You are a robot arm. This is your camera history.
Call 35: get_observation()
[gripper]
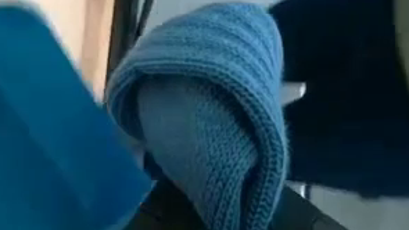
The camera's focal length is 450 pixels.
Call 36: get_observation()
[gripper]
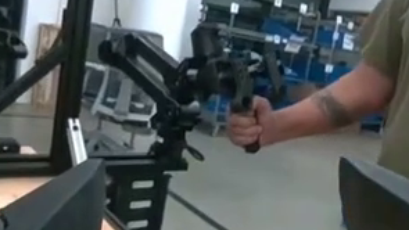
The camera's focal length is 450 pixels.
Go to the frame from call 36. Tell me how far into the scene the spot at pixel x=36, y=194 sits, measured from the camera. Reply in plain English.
It's about 0.08 meters away.
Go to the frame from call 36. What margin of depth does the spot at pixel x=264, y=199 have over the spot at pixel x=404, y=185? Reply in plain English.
Estimated 3.29 meters.
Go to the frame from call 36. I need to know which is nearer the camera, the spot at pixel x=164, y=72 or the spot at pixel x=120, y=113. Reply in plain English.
The spot at pixel x=164, y=72, it seems.
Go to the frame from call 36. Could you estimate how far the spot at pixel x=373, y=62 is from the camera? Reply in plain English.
Estimated at 0.74 meters.
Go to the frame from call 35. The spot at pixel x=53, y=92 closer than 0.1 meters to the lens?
No
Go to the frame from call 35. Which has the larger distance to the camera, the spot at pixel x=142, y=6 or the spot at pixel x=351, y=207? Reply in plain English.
Looks like the spot at pixel x=351, y=207.
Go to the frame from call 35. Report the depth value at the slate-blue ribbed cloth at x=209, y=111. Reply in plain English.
Estimated at 0.08 meters.
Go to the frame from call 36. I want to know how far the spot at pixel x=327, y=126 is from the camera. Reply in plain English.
0.79 meters.
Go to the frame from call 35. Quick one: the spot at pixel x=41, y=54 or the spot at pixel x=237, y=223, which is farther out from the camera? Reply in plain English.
It would be the spot at pixel x=41, y=54.
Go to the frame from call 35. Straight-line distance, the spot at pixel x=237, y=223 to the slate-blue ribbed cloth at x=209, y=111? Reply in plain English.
About 0.02 meters, straight-line.
